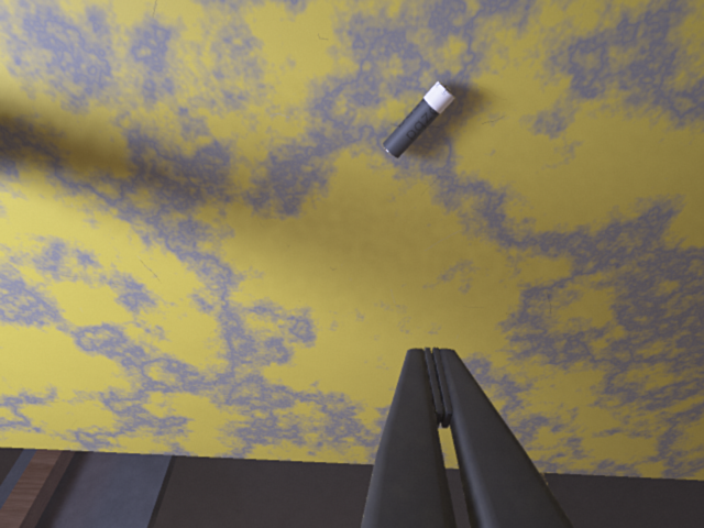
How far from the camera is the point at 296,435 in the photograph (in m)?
0.50

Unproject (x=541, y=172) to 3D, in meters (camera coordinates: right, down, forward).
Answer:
(0.134, -0.065, 0.290)

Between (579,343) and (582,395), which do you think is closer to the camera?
(579,343)

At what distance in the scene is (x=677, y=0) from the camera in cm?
22.8

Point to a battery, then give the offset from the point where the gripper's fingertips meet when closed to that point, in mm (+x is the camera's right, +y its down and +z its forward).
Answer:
[418,119], offset (16, -118, 122)

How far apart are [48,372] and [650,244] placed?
572mm

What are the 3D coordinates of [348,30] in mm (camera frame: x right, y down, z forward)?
(-2, -134, 235)

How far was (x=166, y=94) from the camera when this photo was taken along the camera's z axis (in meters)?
0.26

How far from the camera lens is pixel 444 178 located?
29.3cm

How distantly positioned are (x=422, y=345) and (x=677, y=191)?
23.7 centimetres

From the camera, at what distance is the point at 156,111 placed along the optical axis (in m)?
0.26

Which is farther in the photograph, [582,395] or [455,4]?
[582,395]

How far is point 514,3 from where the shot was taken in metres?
0.23

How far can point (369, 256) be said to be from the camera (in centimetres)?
33.5

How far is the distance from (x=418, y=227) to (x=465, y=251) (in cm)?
4.7

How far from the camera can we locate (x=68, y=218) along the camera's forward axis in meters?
0.31

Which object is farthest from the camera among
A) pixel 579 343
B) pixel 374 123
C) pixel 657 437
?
pixel 657 437

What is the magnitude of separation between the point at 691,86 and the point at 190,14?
303mm
